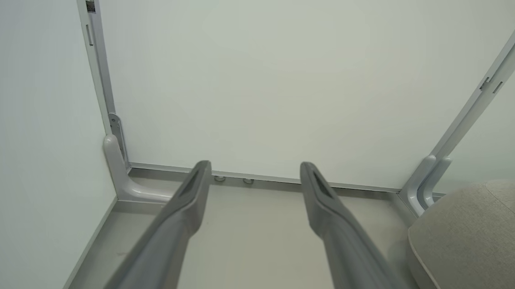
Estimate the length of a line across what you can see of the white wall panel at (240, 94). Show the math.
Physical span ≈ 97.7 cm
Edges: (113, 94), (471, 94)
Apparent span = 471 - 113 = 358 px
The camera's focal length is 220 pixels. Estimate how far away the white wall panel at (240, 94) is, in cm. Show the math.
Distance = focal length · physical span / apparent span = 220 · 97.7 / 358 = 60.0 cm
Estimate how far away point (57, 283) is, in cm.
36.3
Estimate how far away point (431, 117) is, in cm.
63.9
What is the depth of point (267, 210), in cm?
72.6
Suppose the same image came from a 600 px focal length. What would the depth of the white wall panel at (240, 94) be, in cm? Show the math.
Distance = focal length · physical span / apparent span = 600 · 97.7 / 358 = 163.7 cm
